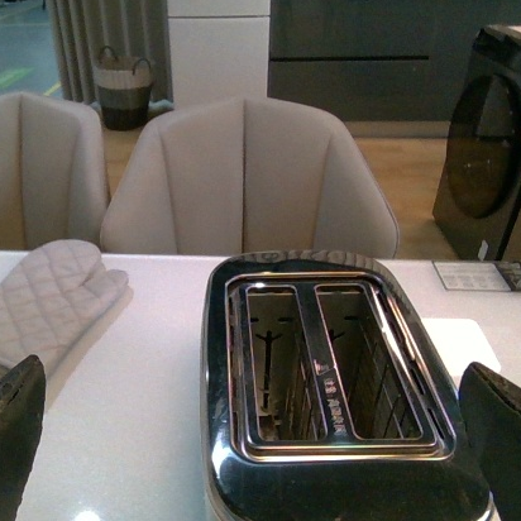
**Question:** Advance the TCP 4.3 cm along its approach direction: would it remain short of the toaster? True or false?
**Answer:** true

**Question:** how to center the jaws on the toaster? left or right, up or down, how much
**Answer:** right 6.0 cm, down 15.2 cm

